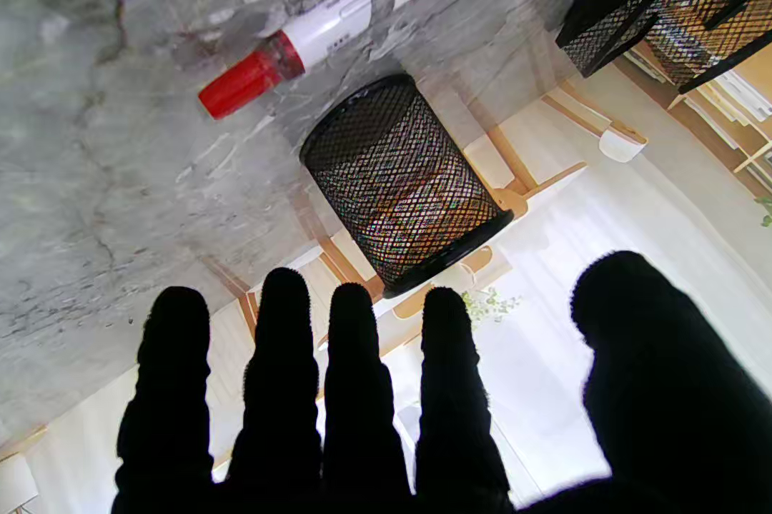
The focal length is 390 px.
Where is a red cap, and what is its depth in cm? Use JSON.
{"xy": [251, 77], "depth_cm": 12.1}
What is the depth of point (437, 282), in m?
0.497
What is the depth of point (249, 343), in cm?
52.8
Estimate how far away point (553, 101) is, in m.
0.531
